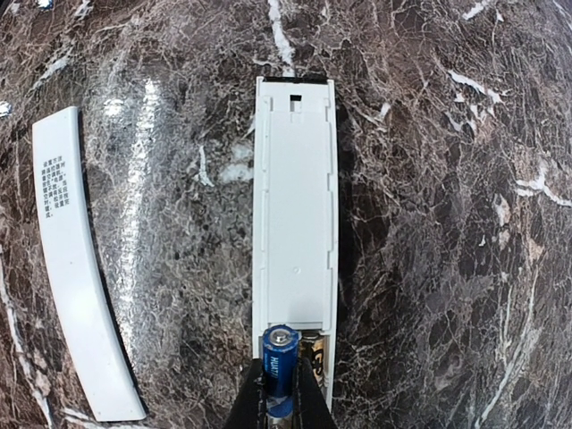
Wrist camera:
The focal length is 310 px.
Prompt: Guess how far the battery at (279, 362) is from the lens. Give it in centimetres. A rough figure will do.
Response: 8 cm

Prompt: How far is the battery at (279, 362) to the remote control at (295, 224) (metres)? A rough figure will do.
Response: 0.04 m

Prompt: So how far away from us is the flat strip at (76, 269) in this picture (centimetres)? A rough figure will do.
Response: 11 cm

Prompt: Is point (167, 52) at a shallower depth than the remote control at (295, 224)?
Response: no

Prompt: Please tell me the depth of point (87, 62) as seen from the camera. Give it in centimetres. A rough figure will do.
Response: 13 cm

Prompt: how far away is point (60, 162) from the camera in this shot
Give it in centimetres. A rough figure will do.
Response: 11 cm

